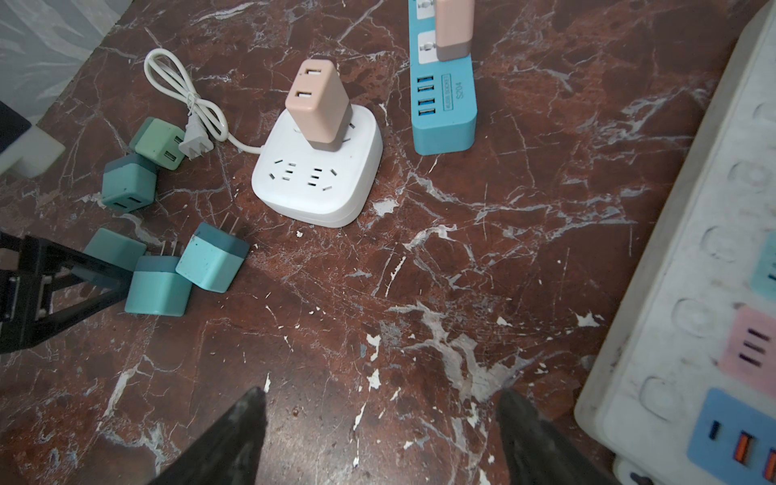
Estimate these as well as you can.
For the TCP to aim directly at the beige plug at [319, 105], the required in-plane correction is 36 millimetres left and 83 millimetres up.
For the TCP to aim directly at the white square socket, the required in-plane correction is 43 millimetres left and 37 millimetres up.
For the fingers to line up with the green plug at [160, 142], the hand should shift 220 millimetres left.
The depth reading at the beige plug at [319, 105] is 184 millimetres.
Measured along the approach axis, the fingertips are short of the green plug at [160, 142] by 237 millimetres.
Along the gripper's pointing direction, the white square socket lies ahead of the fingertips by 159 millimetres.
